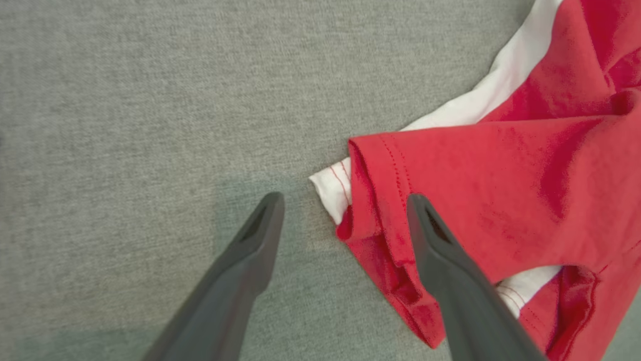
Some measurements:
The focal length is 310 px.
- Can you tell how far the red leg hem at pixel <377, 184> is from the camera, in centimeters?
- Roughly 12.9 cm from the viewpoint.
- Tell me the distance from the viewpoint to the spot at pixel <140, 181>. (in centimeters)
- 12.2 cm.
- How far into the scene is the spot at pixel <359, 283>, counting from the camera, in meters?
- I'd say 0.142 m.
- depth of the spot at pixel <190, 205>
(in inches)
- 5.0 in, roughly.
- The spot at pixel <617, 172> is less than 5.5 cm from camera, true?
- Nope.
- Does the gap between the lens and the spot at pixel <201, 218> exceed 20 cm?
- Nope.
